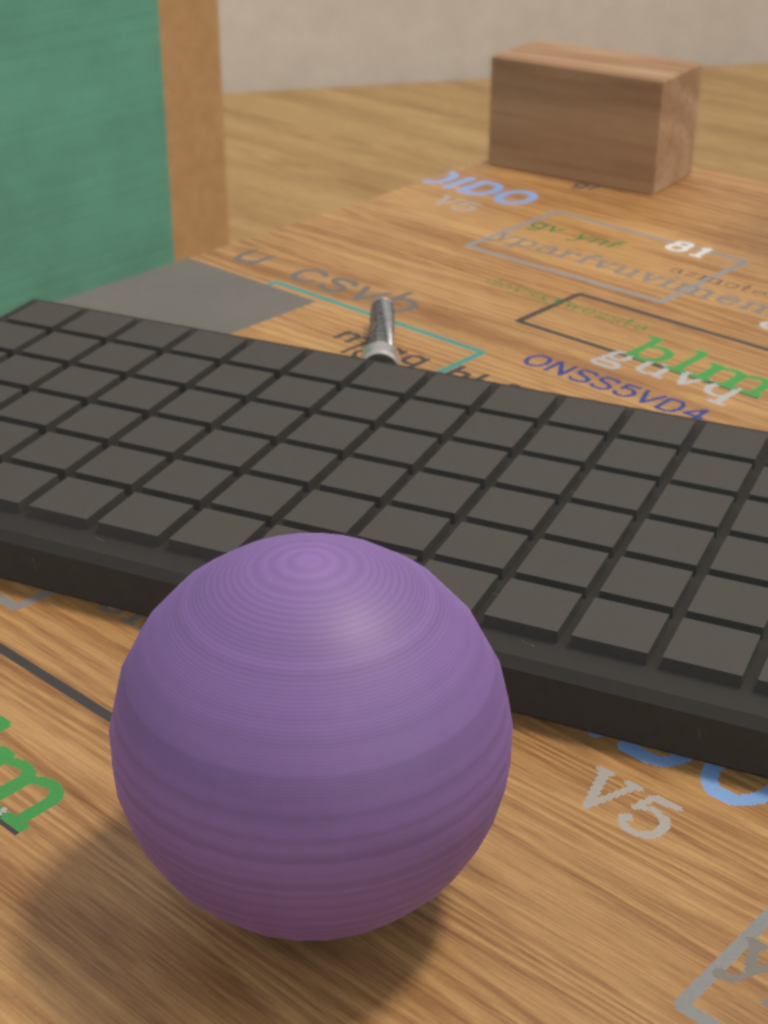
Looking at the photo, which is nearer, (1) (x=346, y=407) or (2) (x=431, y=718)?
(2) (x=431, y=718)

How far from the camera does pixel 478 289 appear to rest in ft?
1.78

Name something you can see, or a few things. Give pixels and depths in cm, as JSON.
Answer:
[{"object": "block", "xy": [594, 115], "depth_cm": 63.6}]

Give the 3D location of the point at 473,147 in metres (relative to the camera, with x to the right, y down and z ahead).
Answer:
(0.182, -0.742, 3.202)

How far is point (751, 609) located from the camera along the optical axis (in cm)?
32.8

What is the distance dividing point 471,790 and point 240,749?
0.122 feet

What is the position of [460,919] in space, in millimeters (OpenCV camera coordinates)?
(13, 70, 271)

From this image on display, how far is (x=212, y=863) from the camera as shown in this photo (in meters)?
0.24

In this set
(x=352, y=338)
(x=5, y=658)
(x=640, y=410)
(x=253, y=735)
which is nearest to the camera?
(x=253, y=735)

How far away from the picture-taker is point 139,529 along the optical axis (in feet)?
1.17

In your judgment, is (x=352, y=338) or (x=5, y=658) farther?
(x=352, y=338)

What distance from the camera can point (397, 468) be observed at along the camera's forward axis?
0.39 meters

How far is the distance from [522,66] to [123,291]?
0.21 m

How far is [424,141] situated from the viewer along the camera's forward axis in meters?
3.24

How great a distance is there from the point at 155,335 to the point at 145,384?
0.04 m

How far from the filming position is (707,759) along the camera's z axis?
307mm

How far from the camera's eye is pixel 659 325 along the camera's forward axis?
1.683 ft

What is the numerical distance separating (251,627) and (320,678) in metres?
0.01
